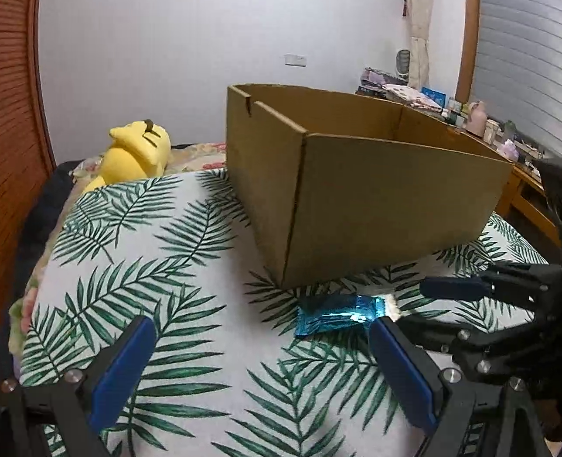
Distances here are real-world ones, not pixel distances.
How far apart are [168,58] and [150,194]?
1688 mm

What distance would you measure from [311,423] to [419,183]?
0.179m

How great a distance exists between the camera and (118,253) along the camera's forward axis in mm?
217

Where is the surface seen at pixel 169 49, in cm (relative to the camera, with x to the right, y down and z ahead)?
(-71.6, -122.1, 139.2)

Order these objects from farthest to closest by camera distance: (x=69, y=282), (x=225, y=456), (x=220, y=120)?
(x=220, y=120), (x=69, y=282), (x=225, y=456)

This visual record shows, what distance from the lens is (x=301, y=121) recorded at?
1.204 ft

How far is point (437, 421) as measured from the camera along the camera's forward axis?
49 millimetres

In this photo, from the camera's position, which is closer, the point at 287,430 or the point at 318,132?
the point at 287,430

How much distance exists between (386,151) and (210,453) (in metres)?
0.203

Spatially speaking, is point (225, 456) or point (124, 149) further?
point (124, 149)

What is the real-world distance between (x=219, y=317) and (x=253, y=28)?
1.992 metres

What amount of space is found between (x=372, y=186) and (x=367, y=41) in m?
2.379

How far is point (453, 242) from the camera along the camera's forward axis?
274 mm

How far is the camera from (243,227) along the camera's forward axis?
0.889ft

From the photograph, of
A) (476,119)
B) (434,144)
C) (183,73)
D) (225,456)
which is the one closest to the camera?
(225,456)

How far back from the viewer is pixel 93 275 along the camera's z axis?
0.625 ft

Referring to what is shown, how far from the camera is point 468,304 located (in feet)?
0.695

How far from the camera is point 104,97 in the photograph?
54.96 inches

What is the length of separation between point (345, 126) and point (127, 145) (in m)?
0.640

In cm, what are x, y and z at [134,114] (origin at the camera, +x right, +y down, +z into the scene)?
(-101.3, -82.5, 156.4)

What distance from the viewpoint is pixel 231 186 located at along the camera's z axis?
13.43 inches

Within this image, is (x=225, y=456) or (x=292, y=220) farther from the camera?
(x=292, y=220)

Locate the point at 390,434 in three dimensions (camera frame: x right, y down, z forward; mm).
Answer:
(70, 124, 118)
